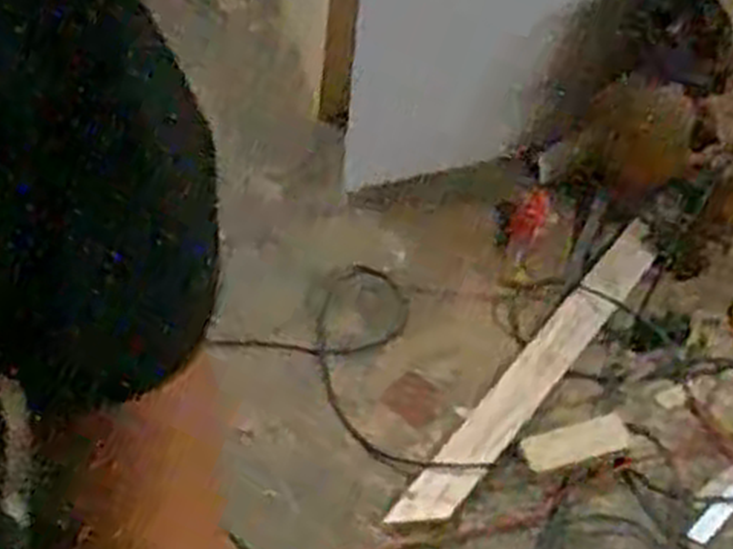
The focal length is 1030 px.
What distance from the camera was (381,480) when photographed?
5.197 feet

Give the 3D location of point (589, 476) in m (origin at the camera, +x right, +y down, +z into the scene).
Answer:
(0.343, 0.313, 1.656)

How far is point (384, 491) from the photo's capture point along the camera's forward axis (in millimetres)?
1577

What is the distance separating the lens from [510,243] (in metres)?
1.927

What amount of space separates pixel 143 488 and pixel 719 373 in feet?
4.943

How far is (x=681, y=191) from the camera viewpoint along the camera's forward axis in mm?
1914

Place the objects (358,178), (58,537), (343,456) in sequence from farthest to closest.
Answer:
(358,178) → (343,456) → (58,537)

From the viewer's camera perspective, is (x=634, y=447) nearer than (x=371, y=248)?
Yes

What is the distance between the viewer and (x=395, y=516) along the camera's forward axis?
1.560 meters

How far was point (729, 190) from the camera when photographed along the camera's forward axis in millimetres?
1920

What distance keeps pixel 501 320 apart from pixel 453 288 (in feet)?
0.346

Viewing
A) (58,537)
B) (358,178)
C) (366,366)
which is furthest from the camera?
(358,178)

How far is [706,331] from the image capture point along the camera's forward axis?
181.6 centimetres

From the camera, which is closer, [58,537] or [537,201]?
[58,537]

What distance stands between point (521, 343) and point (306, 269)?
396mm

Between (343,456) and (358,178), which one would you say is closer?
(343,456)

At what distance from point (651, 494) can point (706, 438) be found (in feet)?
0.471

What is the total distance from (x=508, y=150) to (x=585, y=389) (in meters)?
0.512

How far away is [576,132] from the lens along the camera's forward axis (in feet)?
6.418

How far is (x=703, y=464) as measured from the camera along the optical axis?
1.688 m

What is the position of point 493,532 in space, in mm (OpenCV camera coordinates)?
(188, 387, 1585)

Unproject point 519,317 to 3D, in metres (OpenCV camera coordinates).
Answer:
(0.263, 0.074, 1.836)

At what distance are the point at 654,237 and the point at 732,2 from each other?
43.2 cm
